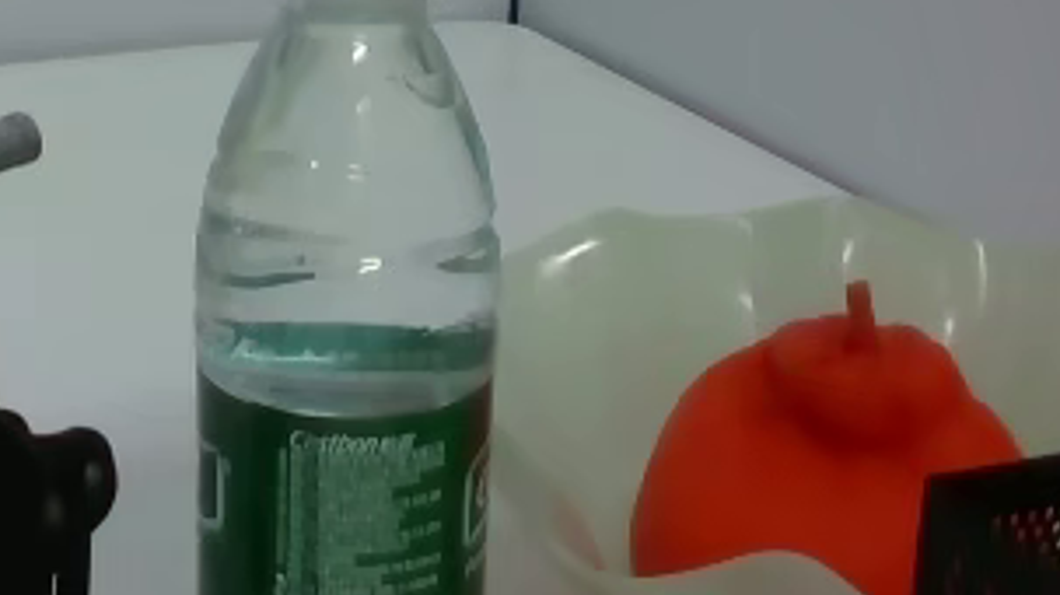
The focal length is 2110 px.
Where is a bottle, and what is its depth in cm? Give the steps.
Position in the image: (348, 250)
Endpoints: (197, 325), (495, 325)
Size in pixels = 495 - 197 = 298 px
Real size: about 5.7 cm
Depth = focal length * real size / size in pixels = 2110 * 5.7 / 298 = 40.4 cm
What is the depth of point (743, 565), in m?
0.39
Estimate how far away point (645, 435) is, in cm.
53.8
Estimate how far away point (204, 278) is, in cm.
40.8
